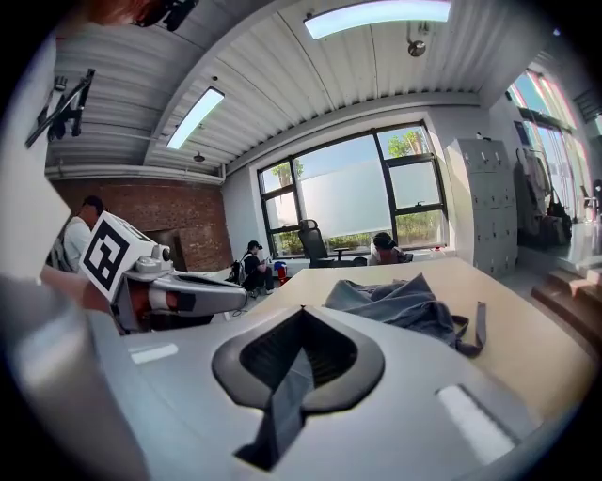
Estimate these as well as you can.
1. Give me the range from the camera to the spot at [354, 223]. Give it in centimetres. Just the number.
244
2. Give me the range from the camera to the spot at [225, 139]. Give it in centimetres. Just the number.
205
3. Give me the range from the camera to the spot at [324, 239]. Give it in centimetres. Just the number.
272
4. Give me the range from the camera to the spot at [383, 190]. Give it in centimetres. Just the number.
213
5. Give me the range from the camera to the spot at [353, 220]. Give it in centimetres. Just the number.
244
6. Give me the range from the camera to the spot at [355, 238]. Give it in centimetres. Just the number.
248
